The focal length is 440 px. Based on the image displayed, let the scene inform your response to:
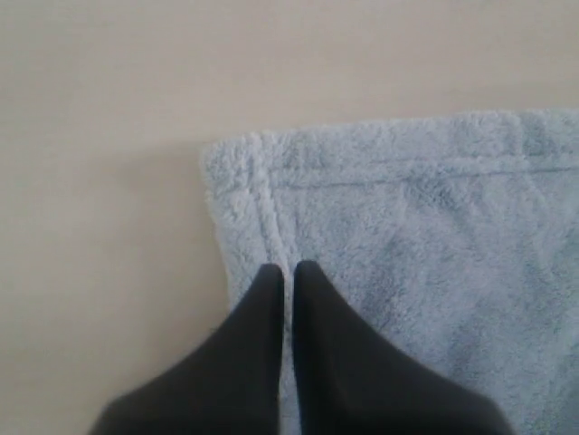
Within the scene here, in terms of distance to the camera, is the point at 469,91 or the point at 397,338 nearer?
the point at 397,338

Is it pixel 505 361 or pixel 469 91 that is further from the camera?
pixel 469 91

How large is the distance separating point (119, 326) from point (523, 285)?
140mm

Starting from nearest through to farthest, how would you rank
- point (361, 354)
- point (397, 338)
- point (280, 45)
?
1. point (361, 354)
2. point (397, 338)
3. point (280, 45)

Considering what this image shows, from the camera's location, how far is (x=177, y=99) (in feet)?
0.538

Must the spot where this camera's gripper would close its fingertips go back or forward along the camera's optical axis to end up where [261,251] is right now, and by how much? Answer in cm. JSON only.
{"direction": "forward", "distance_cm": 3.1}

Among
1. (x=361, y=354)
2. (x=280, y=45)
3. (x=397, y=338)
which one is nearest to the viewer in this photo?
(x=361, y=354)

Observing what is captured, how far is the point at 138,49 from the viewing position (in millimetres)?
166

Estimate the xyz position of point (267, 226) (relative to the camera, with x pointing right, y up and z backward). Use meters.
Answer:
(-0.007, -0.010, -0.153)

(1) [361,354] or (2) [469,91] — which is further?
(2) [469,91]

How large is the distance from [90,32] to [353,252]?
0.124m

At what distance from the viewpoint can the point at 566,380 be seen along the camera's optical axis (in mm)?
158

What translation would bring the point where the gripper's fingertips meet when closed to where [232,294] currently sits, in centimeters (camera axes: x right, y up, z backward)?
(-2.0, -0.1, -3.0)

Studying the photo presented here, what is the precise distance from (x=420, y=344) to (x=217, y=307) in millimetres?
70

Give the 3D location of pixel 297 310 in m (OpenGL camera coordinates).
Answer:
(0.002, -0.026, -0.101)

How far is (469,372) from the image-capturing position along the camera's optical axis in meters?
0.153

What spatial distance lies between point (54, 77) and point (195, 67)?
49mm

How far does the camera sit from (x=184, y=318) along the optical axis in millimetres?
148

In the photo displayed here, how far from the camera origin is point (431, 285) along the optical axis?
0.156m

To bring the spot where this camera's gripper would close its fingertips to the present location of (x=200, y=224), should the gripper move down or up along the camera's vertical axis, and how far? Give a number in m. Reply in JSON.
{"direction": "up", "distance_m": 0.022}

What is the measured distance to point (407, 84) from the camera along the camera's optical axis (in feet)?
0.590

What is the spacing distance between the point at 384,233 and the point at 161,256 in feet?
0.254

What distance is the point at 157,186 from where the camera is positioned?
0.512 feet

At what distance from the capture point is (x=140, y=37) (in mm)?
167

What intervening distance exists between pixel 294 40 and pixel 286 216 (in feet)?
0.236

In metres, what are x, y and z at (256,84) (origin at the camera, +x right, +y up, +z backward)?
(-0.012, 0.043, -0.170)

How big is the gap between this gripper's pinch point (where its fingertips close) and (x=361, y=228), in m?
0.049
